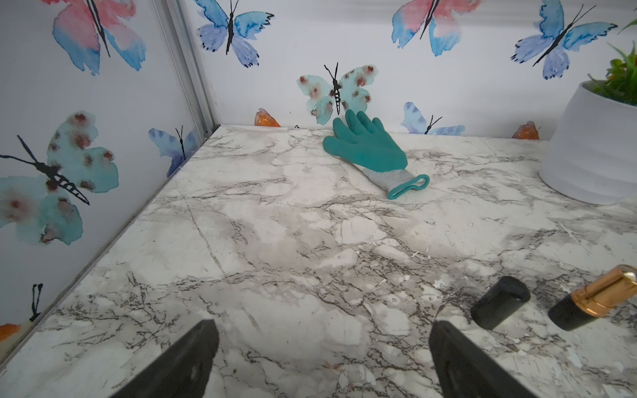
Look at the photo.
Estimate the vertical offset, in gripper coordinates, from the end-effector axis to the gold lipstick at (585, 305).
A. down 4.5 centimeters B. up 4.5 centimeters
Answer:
A. down 4.5 centimeters
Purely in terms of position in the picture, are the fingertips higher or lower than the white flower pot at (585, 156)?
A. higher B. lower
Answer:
B. lower
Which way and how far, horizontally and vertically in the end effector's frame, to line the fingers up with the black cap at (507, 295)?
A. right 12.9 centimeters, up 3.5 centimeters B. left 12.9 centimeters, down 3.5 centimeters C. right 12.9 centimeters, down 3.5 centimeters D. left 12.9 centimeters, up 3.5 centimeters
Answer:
C. right 12.9 centimeters, down 3.5 centimeters
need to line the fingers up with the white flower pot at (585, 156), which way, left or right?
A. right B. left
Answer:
A. right
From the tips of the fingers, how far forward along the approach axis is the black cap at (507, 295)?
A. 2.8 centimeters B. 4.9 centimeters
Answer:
B. 4.9 centimeters
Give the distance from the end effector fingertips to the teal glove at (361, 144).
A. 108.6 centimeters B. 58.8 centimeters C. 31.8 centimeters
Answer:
C. 31.8 centimeters
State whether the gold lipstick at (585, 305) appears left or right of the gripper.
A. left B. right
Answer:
B. right
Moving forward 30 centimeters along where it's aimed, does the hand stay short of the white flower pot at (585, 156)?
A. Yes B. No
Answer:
B. No
